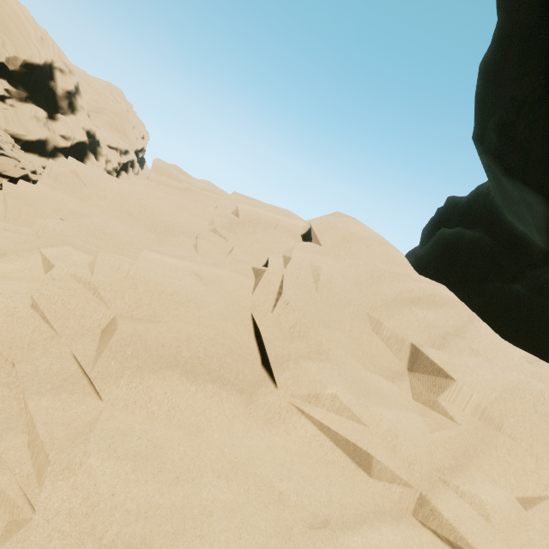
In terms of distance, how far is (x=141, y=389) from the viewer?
1.84 m

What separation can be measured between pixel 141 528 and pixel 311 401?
1.33m

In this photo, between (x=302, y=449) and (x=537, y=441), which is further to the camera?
(x=537, y=441)

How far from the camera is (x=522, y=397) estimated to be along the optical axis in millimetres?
2713

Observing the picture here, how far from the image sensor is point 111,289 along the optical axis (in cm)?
233

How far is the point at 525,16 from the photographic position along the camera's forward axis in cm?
819

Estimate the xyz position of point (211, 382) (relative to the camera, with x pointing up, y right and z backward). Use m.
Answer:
(-0.83, -0.48, -2.11)

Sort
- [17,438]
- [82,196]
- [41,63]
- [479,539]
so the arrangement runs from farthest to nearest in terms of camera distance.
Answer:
1. [41,63]
2. [82,196]
3. [479,539]
4. [17,438]

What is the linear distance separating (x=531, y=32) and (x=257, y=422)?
39.9 feet

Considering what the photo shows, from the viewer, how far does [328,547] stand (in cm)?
158

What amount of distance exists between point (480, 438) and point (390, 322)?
136 cm

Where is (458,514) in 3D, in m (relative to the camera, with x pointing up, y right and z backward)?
(-1.77, 1.36, -2.03)

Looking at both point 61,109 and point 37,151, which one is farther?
point 61,109

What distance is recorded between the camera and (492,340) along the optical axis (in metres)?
3.61

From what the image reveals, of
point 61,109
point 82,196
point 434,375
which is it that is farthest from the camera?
point 61,109

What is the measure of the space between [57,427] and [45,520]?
1.49ft

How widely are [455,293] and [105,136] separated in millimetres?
45058

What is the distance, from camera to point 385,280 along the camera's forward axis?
3.78 metres

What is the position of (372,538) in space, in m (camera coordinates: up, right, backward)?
(-1.66, 0.62, -1.73)

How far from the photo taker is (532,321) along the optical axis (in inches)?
348

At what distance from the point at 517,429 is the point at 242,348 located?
273 cm

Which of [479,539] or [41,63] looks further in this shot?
[41,63]

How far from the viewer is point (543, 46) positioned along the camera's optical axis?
23.7 feet
